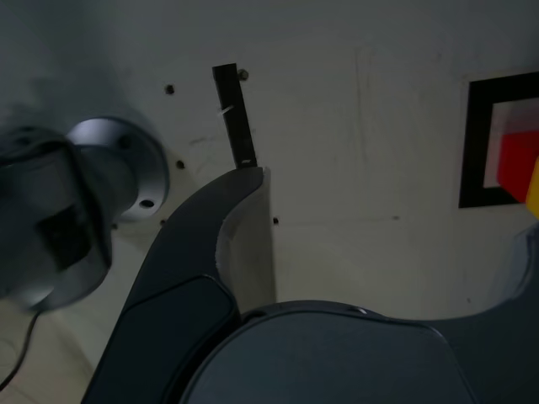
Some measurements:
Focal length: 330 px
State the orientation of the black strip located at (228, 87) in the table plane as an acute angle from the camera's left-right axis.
79°

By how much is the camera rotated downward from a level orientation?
62°

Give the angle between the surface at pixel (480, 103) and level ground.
0°

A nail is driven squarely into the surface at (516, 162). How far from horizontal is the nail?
4°

